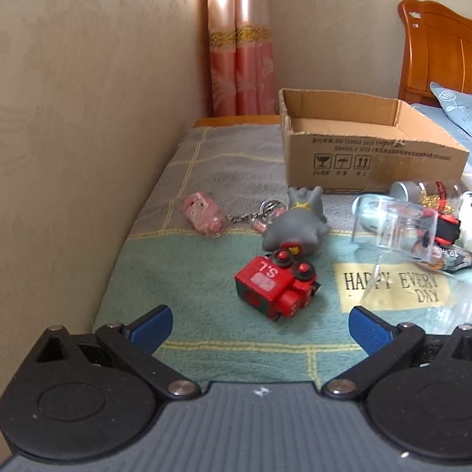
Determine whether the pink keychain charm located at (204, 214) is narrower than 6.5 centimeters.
yes
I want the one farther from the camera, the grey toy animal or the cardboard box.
cardboard box
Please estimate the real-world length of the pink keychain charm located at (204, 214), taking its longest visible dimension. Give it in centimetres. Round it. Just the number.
5
